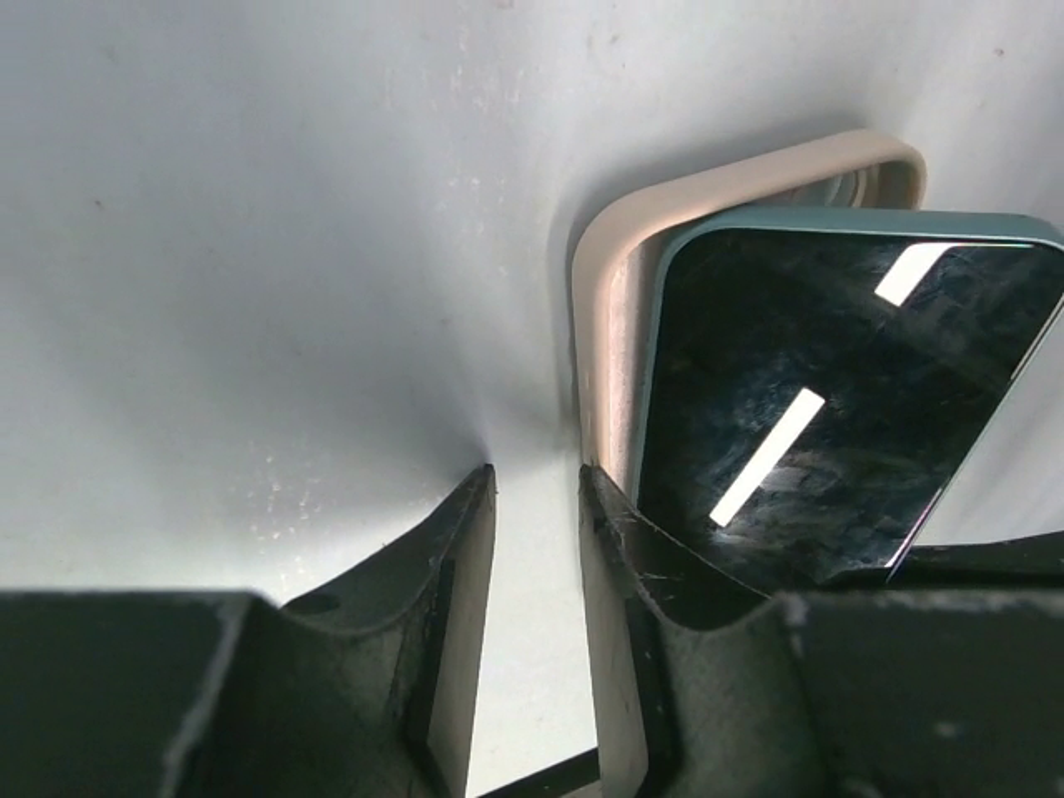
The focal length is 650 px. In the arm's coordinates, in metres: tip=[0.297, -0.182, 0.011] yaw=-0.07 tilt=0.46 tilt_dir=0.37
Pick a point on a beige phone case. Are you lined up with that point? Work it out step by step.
Beige phone case: pixel (750, 183)
Going straight down, the gripper lands at: (521, 467)
Error right in the image ≈ 0.042 m
Error up in the image ≈ 0.065 m
Image right, in the arm's axes = (cos(yaw), sin(yaw)) = (cos(-0.07), sin(-0.07)) = (0.998, -0.070)
Image up, in the arm's axes = (-sin(yaw), cos(yaw)) = (0.070, 0.998)
Move = error right * image right + error up * image up = 0.042 * (0.998, -0.070) + 0.065 * (0.070, 0.998) = (0.046, 0.062) m
New position = tip + move = (0.297, -0.182) + (0.046, 0.062) = (0.343, -0.120) m
Distance to move = sqrt(0.046^2 + 0.062^2) = 0.077 m
Lined up (within 0.02 m)? 0.077 >= 0.02, so no
